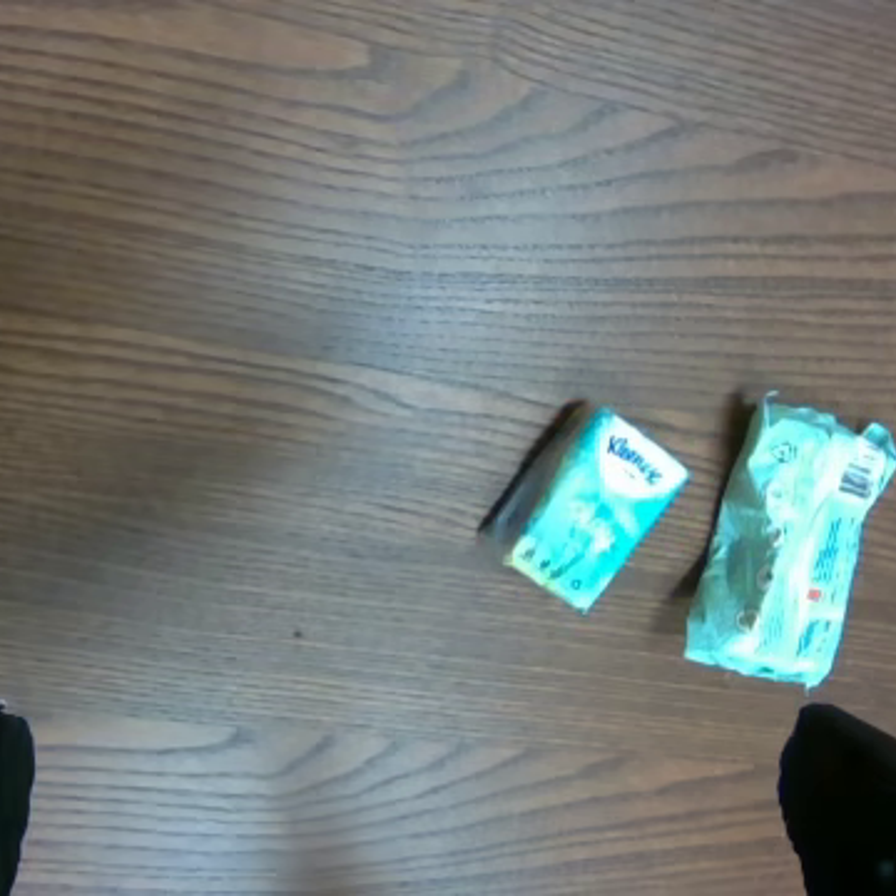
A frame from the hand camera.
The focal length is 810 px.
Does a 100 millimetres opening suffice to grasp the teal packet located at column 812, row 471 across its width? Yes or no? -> Yes
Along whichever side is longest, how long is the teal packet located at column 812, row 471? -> 115 millimetres
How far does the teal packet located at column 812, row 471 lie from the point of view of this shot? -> 343 millimetres
